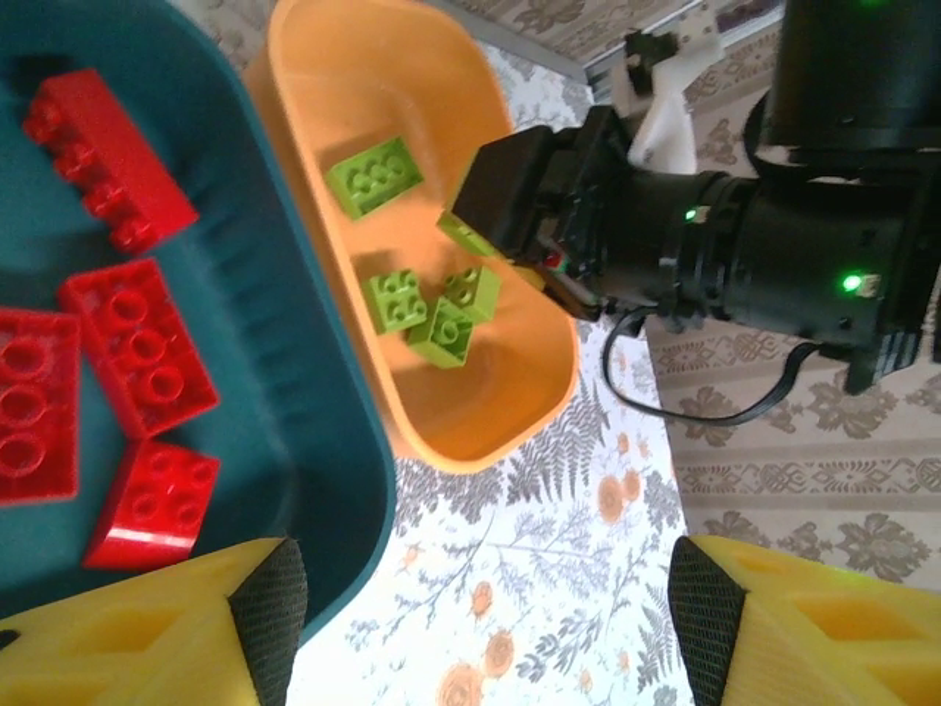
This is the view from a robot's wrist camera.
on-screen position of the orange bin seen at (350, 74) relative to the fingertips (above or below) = above
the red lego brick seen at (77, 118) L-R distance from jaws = left by 149 millimeters
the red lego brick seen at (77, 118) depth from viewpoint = 208 millimeters
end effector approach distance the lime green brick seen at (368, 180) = 270 millimeters
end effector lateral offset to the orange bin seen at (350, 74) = left by 76 millimeters
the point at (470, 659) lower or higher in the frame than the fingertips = lower
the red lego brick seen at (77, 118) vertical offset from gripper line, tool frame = up by 59 millimeters
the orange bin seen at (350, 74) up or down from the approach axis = up
